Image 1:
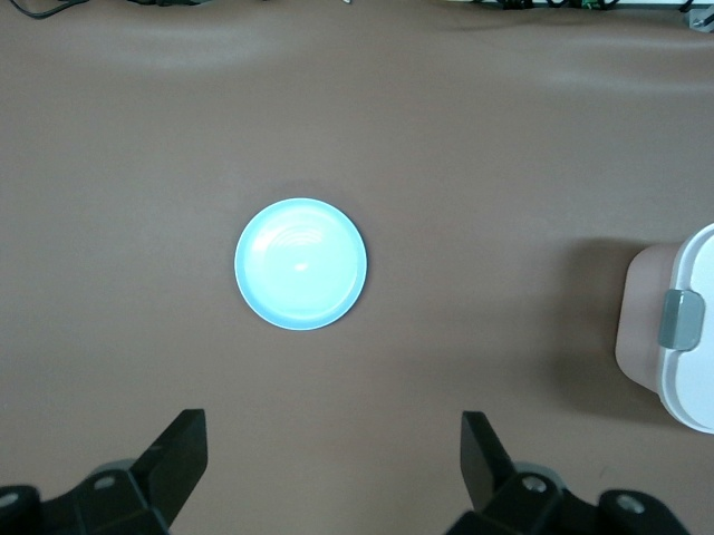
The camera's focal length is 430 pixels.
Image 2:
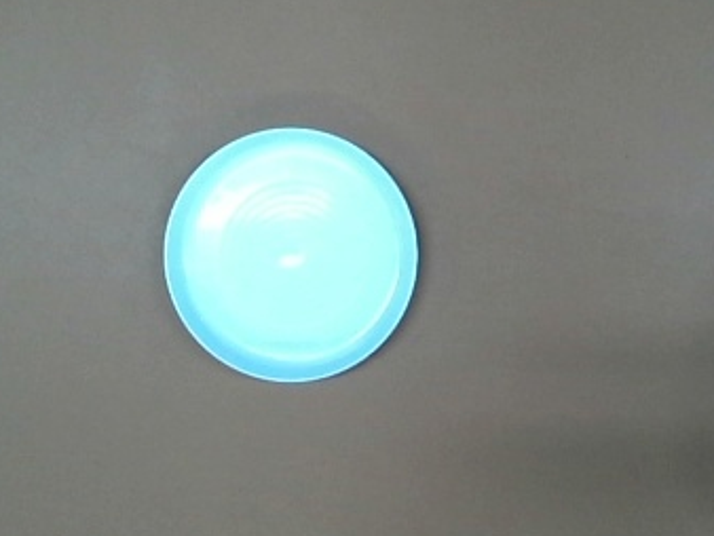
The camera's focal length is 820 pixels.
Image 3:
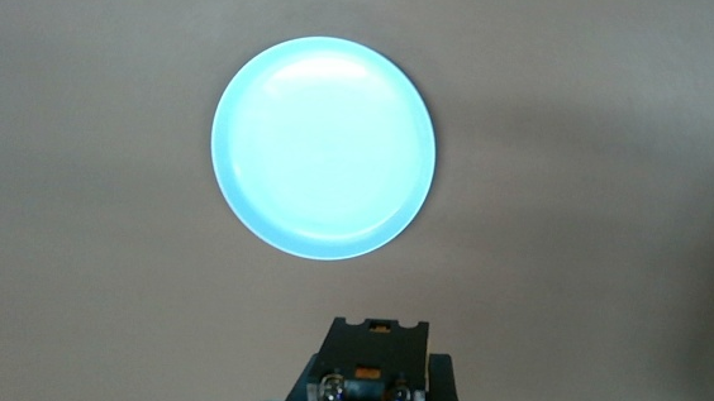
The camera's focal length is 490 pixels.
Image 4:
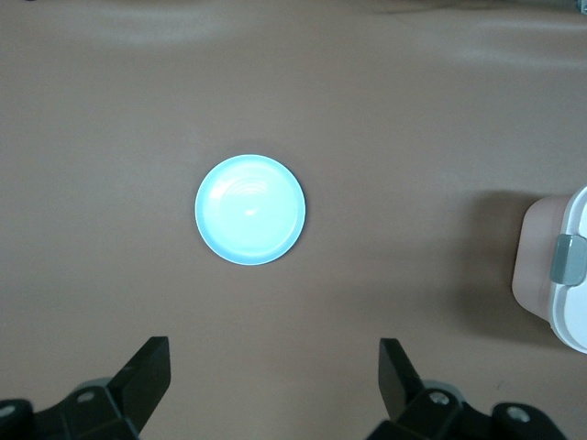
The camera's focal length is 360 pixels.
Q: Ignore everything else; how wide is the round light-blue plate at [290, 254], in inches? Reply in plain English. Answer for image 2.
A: Looks like 7.5 in.
